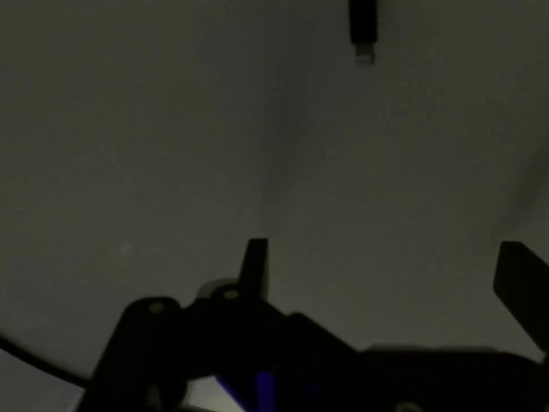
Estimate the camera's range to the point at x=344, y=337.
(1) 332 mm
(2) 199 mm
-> 2
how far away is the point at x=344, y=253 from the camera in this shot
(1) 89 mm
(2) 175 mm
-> 2
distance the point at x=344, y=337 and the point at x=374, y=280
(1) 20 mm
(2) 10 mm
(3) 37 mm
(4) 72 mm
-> 3
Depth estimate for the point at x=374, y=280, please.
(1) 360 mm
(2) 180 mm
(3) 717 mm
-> 2
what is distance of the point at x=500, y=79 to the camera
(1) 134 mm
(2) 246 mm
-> 1
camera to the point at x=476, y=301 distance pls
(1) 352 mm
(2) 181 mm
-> 2
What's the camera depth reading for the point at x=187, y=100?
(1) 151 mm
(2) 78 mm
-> 1
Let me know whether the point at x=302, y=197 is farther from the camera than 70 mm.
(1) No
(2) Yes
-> 2
